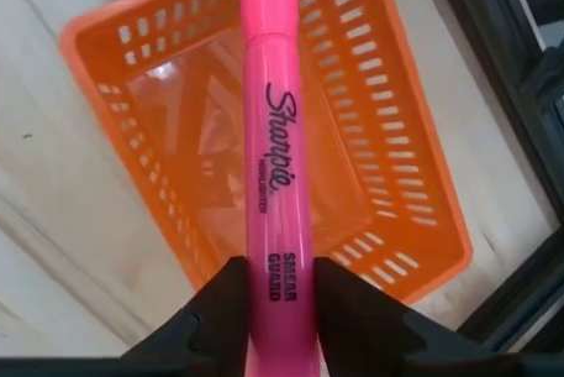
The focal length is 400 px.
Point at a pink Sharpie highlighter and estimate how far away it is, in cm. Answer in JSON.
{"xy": [285, 354], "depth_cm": 9.3}
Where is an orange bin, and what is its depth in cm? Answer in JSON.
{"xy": [159, 132], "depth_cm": 18.5}
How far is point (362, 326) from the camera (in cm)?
7.1
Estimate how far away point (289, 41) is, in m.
0.11
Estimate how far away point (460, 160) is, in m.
0.24
